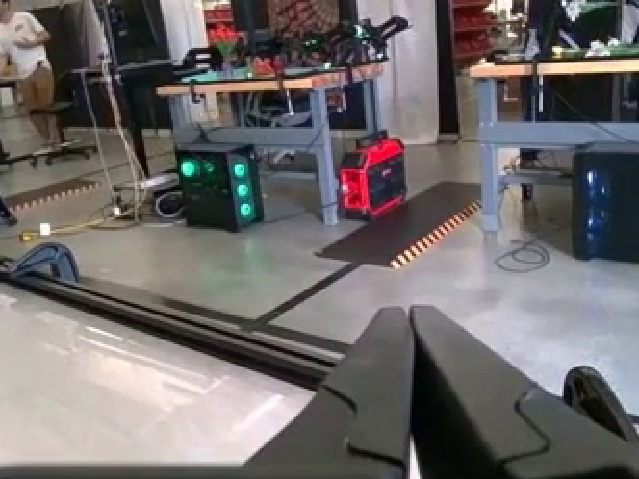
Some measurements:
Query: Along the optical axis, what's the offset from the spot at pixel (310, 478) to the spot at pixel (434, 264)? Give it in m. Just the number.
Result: 2.86
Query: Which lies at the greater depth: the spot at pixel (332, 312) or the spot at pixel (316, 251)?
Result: spot at pixel (316, 251)
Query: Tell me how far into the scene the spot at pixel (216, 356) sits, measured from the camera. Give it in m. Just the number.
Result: 0.52
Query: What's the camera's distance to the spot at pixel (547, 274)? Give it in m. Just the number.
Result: 2.66
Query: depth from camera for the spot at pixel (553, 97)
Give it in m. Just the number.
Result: 2.77
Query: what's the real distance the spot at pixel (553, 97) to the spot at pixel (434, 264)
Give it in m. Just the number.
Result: 0.93
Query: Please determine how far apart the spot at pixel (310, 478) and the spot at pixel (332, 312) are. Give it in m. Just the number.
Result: 2.56
